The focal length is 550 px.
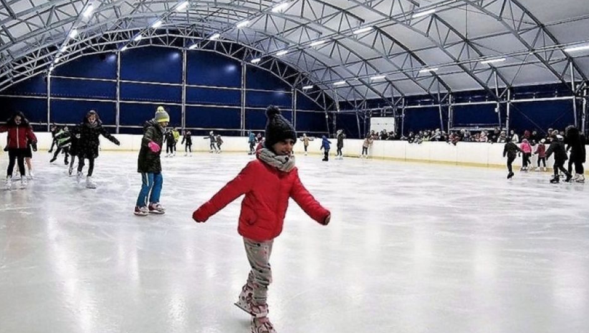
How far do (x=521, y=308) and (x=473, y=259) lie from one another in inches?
53.7

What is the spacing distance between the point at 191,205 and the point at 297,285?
181 inches

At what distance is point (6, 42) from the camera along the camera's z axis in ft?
75.5

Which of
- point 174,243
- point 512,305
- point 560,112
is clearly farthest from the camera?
point 560,112

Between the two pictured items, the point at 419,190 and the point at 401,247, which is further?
the point at 419,190

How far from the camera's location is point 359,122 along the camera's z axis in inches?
1444

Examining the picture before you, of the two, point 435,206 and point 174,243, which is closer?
point 174,243

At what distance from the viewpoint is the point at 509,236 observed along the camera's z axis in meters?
6.02

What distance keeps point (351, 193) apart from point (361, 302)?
684 cm

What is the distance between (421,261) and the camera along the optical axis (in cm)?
475

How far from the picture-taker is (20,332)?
2.90 meters

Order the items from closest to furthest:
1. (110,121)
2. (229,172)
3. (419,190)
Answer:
(419,190) < (229,172) < (110,121)

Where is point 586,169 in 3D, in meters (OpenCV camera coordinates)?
(9.39, 0.10, 17.53)

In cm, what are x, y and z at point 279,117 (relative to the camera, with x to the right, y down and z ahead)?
(-8, -27, 297)

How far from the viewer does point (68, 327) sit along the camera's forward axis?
9.74 ft

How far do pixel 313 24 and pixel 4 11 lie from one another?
1348 centimetres

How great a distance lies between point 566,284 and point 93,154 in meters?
7.94

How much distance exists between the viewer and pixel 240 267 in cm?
439

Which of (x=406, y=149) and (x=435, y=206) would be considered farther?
(x=406, y=149)

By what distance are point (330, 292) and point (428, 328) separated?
2.76 feet

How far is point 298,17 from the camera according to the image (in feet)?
79.3

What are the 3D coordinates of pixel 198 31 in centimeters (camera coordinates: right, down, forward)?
(-572, -806, 3284)

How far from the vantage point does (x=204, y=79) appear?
1341 inches
